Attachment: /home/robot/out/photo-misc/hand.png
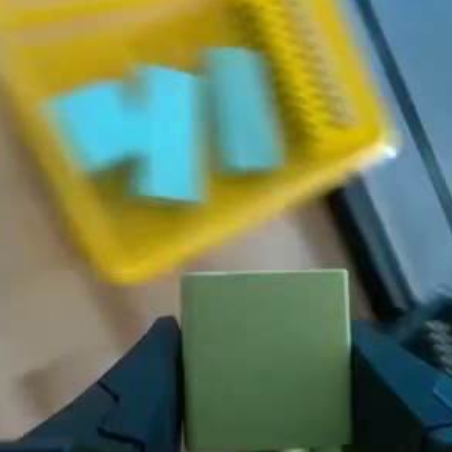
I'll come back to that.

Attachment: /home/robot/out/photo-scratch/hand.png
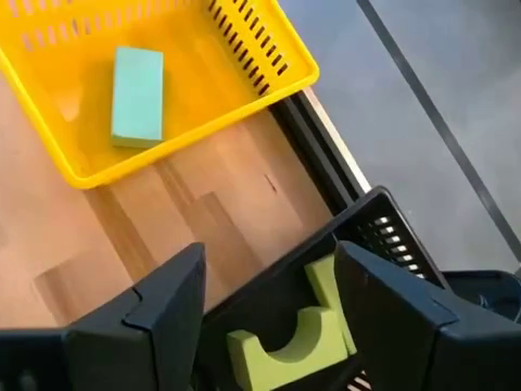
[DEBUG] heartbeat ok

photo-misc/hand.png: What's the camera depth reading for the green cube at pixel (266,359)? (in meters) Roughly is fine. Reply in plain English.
Close to 0.09 m.
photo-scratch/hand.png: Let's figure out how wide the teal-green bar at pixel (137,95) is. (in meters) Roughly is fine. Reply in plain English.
Around 0.03 m, I'd say.
